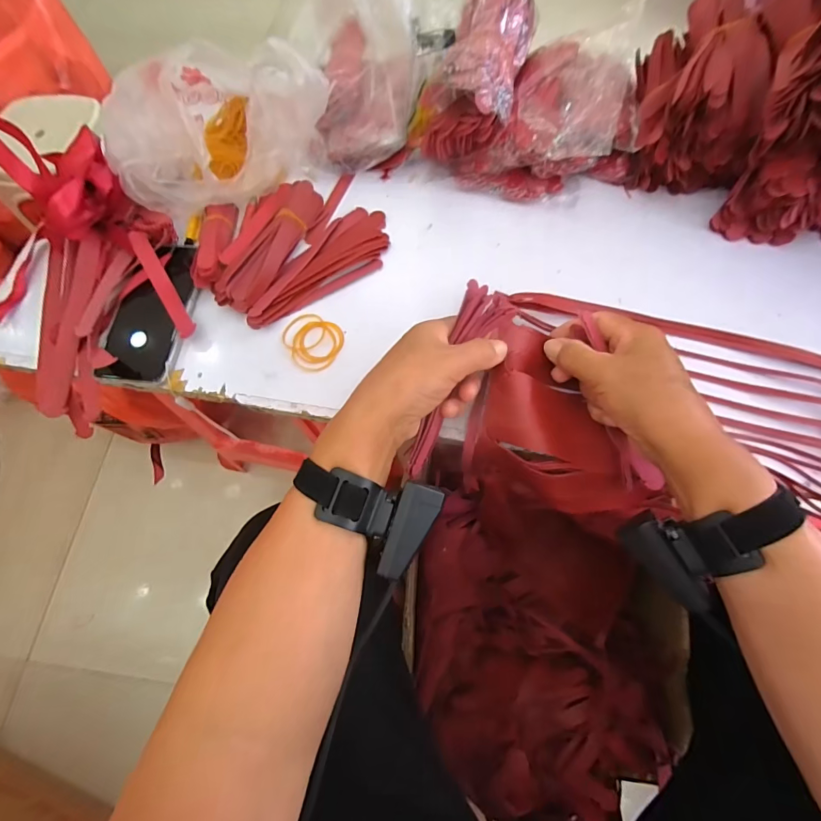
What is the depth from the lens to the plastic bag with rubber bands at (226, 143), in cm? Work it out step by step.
Opposite edges: (98, 133), (318, 133)
Physical size parallel to the image plane ≈ 23.2 cm
Size in pixels = 318 - 98 = 220 px
Focal length ≈ 410 px
Depth = focal length · physical size / size in pixels = 410 · 23.2 / 220 = 43.2 cm
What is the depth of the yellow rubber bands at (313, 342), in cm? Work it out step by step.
Opposite edges: (281, 341), (344, 341)
Physical size parallel to the image plane ≈ 6.2 cm
Size in pixels = 344 - 281 = 63 px
Depth = focal length · physical size / size in pixels = 410 · 6.2 / 63 = 40.3 cm
